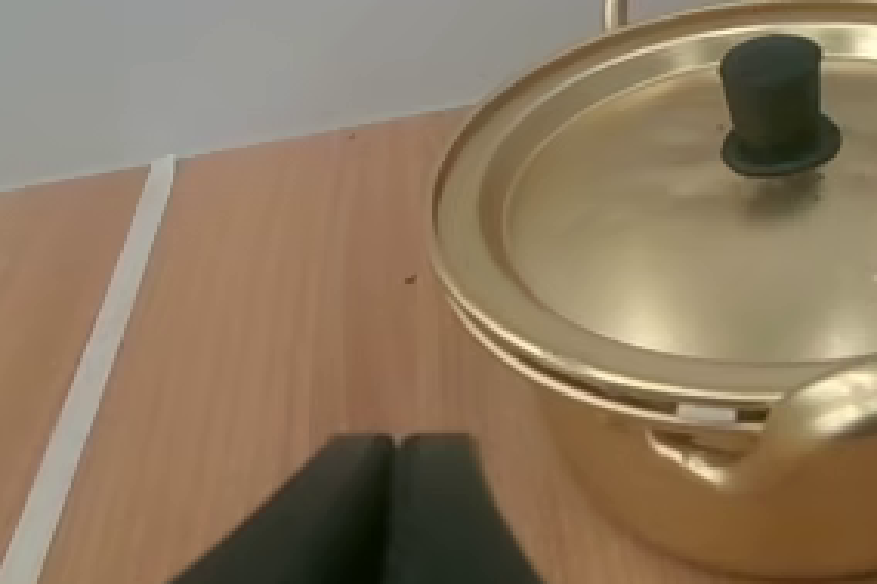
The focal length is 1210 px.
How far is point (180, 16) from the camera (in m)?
0.471
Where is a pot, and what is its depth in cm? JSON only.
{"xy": [804, 254], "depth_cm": 25.3}
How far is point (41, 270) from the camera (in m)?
0.448
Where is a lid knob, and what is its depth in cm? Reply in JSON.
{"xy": [782, 134], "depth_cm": 27.3}
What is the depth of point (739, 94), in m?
0.272
